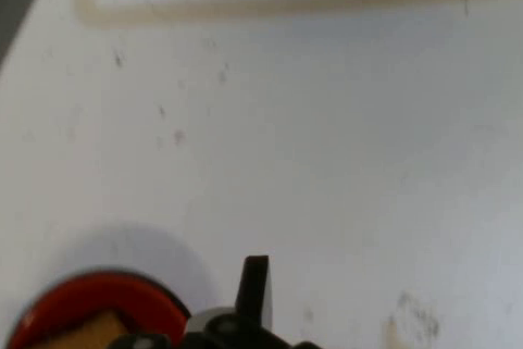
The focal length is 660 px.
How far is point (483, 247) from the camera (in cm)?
47.3
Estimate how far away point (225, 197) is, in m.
0.52
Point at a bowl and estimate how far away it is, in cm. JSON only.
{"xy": [98, 295], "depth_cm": 48.4}
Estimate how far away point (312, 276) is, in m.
0.49
